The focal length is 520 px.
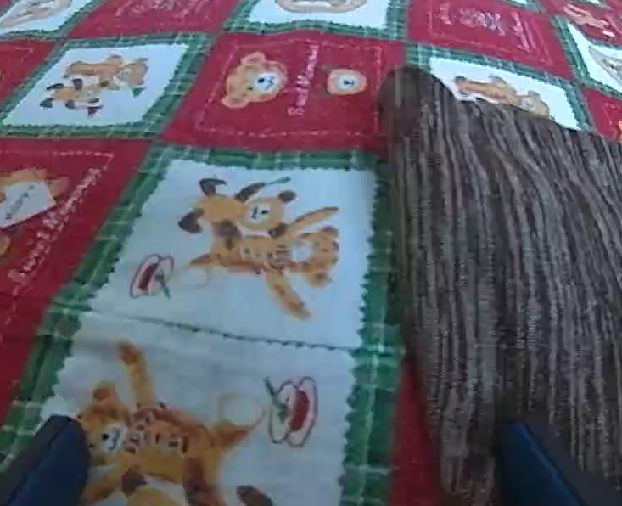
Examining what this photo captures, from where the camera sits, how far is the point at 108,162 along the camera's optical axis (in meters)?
0.179

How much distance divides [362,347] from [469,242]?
4.1cm

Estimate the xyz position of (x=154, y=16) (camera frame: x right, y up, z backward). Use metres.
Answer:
(-0.089, 0.138, -0.270)

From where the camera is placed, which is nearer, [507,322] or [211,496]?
[211,496]

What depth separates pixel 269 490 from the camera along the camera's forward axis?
10.2 cm

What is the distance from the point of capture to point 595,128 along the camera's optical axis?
219 mm

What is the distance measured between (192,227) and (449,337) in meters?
0.083

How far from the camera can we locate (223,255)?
0.489 ft

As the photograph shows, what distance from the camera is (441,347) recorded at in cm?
12.1

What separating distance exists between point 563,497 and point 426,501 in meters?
0.033

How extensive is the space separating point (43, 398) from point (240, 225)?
7.7 centimetres

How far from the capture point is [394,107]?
0.181m

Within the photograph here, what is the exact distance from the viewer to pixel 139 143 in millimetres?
187

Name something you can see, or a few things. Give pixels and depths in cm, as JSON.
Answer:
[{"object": "red bear-print bedspread", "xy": [51, 207], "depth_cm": 16.1}]

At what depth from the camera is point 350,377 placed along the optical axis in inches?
4.83

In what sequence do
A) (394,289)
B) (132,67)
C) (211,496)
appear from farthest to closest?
(132,67) → (394,289) → (211,496)

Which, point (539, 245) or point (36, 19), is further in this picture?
point (36, 19)

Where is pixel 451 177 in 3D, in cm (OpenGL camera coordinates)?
(4.2, 2.3, -15.1)
